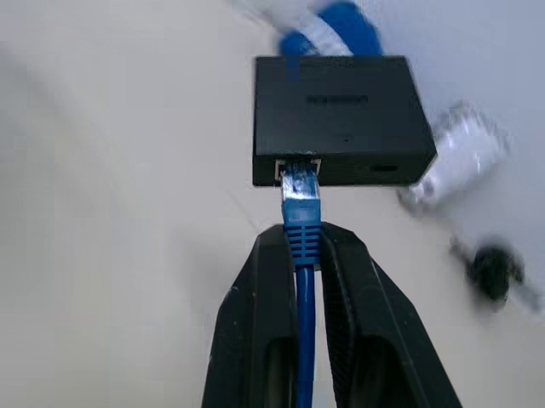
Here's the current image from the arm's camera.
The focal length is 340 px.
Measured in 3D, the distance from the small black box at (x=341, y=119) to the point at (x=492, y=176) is 516 mm.
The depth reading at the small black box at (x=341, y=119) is 102 mm.
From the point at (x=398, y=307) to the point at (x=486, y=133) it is 557 mm.
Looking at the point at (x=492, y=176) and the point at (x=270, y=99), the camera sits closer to the point at (x=270, y=99).
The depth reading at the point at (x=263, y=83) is 109 mm.
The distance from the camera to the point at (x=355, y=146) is 97 mm.
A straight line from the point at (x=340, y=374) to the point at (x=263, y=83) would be 86 mm long.
